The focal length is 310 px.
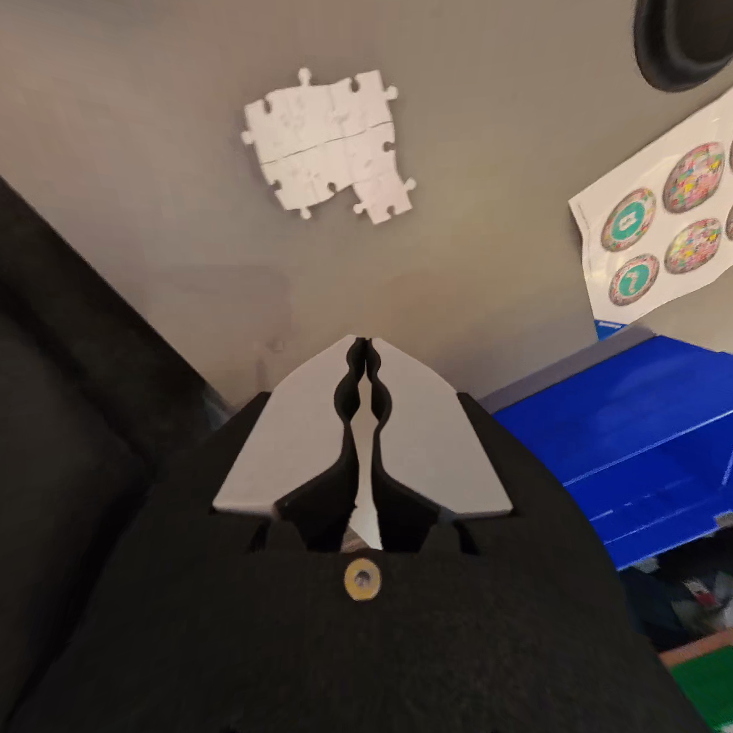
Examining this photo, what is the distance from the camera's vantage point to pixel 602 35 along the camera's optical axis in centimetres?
18.3

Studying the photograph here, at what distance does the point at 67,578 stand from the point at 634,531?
532mm

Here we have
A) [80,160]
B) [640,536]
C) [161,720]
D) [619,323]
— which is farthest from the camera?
[640,536]

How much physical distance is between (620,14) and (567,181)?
0.084 m

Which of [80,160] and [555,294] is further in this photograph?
[555,294]

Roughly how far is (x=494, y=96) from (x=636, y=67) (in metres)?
0.095

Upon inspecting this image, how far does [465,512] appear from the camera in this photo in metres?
0.063

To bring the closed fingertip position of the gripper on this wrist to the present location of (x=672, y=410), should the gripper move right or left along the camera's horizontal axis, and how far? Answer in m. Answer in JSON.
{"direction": "right", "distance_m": 0.244}

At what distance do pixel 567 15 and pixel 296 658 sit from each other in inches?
11.91

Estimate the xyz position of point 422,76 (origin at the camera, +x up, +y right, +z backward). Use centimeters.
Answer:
(16.9, 3.3, -17.9)

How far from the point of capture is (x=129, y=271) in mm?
203

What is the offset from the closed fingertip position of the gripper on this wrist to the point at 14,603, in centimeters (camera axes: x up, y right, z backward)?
(-14.8, -20.3, -3.5)

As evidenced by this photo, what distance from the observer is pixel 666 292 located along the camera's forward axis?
0.288m

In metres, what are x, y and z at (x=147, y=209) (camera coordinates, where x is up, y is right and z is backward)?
(0.096, -0.134, -0.188)

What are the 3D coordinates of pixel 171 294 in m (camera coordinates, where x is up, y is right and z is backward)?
(0.051, -0.136, -0.215)

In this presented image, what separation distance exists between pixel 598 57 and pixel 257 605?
0.311m

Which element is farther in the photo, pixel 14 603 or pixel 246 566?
pixel 14 603

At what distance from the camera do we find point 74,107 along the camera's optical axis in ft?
0.528

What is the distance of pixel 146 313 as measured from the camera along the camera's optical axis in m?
0.218

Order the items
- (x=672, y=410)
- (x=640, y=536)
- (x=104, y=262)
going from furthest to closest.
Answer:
(x=640, y=536)
(x=672, y=410)
(x=104, y=262)

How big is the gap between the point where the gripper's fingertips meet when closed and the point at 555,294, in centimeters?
21.6

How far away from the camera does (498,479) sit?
0.069 metres

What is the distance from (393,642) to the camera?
43 mm

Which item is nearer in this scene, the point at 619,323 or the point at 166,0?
the point at 166,0

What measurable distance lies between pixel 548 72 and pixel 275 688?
293 mm

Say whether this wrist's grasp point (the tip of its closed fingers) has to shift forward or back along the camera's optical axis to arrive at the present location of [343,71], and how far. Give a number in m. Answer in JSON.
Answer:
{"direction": "forward", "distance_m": 0.029}

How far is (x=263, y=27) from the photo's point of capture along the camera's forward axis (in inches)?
6.23
